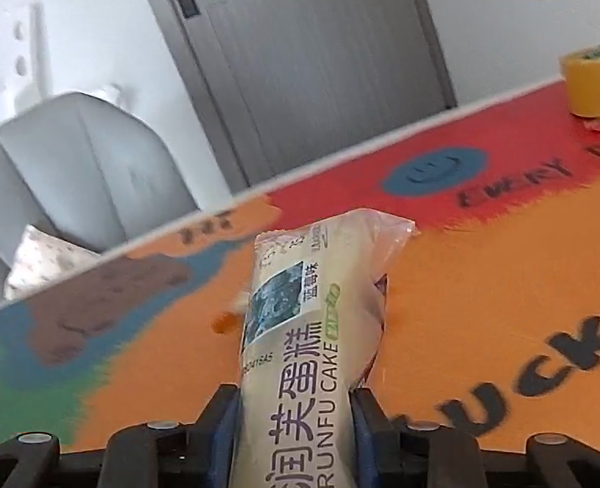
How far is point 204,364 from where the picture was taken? 36.3 centimetres.
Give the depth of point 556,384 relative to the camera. 24.7 centimetres.
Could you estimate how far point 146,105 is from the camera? 190.7 centimetres.
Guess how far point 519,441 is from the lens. 22.8 centimetres.
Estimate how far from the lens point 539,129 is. 49.6 centimetres.
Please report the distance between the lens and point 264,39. 188.9 centimetres.
